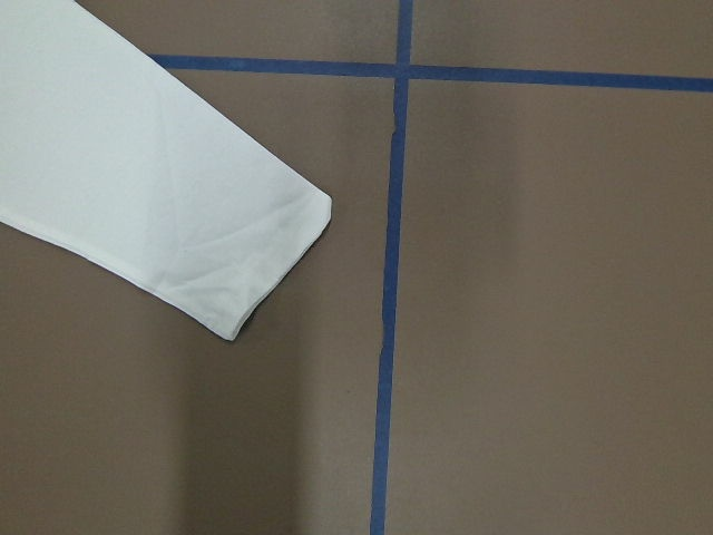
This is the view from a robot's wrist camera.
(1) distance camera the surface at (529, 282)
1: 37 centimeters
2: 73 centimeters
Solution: 1: 37 centimeters
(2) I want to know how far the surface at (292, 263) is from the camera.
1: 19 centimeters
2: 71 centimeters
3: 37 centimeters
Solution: 3: 37 centimeters
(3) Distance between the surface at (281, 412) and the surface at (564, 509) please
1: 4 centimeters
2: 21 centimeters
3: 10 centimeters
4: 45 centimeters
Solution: 2: 21 centimeters
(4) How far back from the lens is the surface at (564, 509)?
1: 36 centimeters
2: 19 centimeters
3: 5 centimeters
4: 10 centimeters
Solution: 1: 36 centimeters
